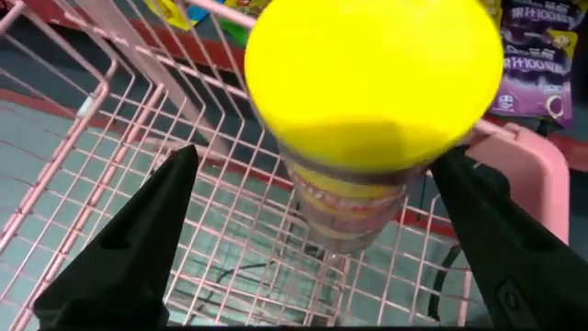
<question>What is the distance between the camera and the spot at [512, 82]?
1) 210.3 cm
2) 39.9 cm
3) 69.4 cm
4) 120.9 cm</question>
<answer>2</answer>
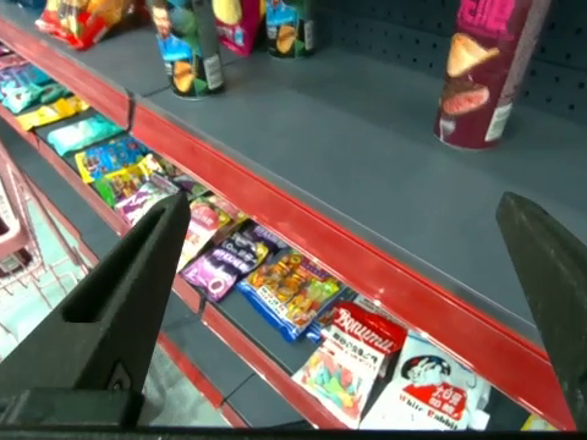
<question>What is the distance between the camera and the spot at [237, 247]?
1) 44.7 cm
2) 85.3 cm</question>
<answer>2</answer>
